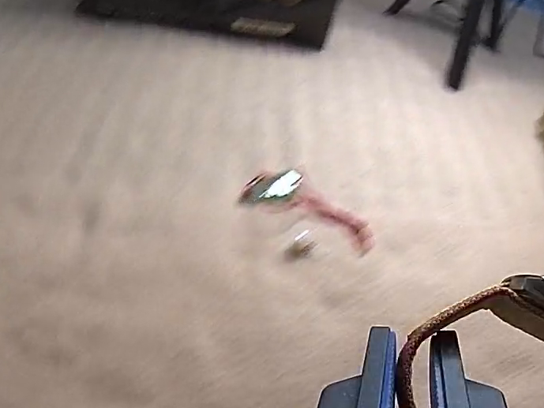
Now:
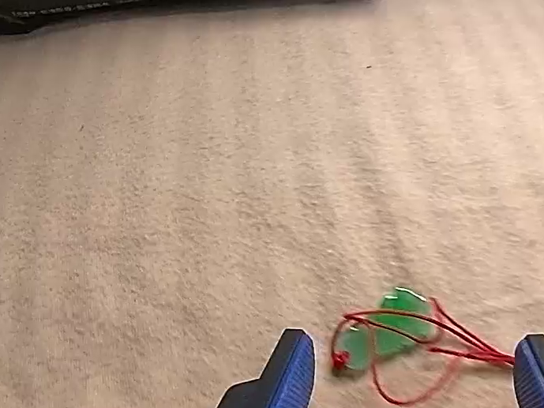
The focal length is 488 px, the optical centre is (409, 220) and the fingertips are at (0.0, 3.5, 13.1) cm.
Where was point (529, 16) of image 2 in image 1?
[414, 75]
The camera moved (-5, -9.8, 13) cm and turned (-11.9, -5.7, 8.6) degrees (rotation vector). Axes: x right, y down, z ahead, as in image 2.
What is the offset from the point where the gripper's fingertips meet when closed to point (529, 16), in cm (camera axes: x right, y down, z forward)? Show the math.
Same point in image 1: (414, 75)
Lens distortion: too large to triangulate
Estimated depth ≈ 24.6 cm
Right of the camera ≈ 6.6 cm
Down from the camera ≈ -11.2 cm
From the fingertips = (right, down, depth) - fingertips = (6.6, -11.2, 24.6) - (0.0, 3.5, 13.1) = (6.6, -14.7, 11.5) cm
Between the fingers? no
